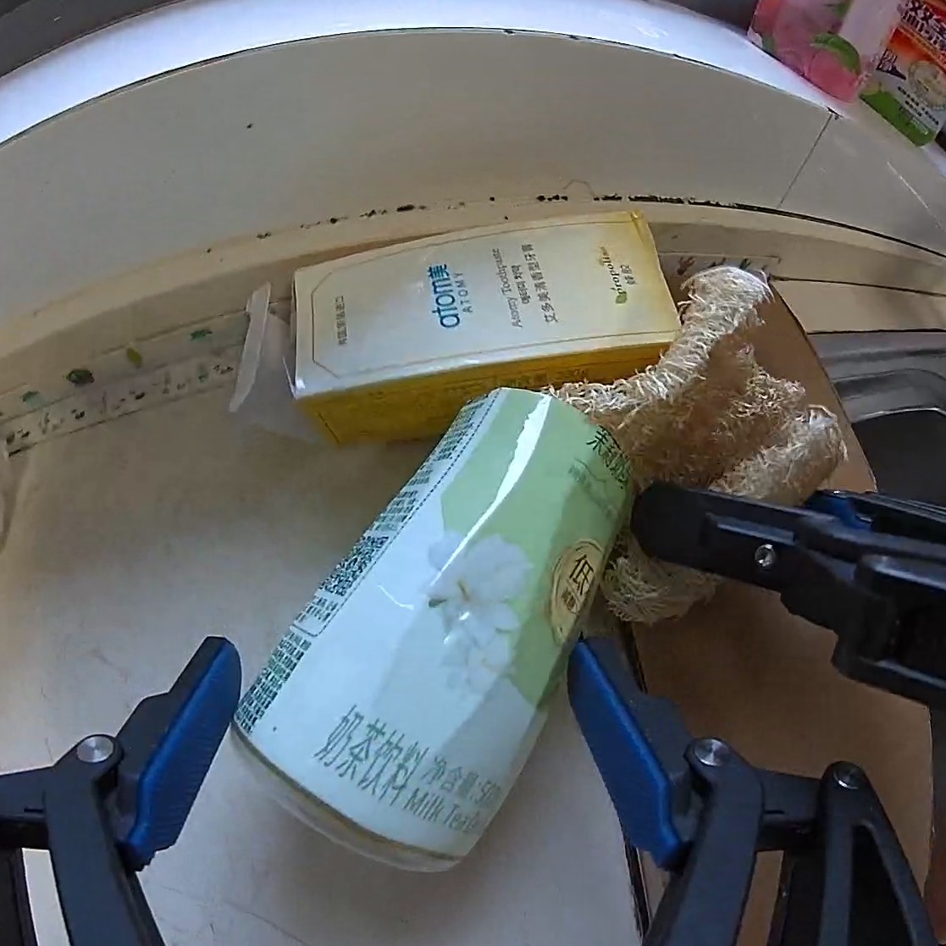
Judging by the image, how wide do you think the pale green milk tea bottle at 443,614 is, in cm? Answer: 5.4
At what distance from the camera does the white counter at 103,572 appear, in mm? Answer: 156
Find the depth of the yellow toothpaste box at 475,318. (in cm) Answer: 13.4
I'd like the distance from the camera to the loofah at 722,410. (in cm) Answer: 11.9
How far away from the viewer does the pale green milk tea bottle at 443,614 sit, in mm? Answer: 100
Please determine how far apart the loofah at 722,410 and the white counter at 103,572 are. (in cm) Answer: 19.6
